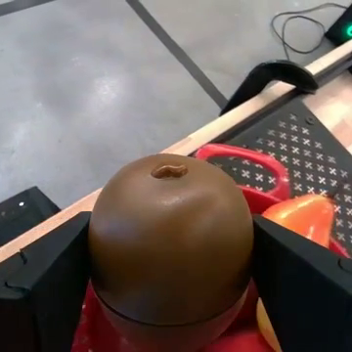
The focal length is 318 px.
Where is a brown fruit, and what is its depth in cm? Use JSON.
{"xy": [170, 240], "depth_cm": 8.1}
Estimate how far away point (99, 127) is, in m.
1.37
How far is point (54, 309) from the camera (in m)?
0.07
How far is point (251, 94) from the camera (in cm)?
48.0
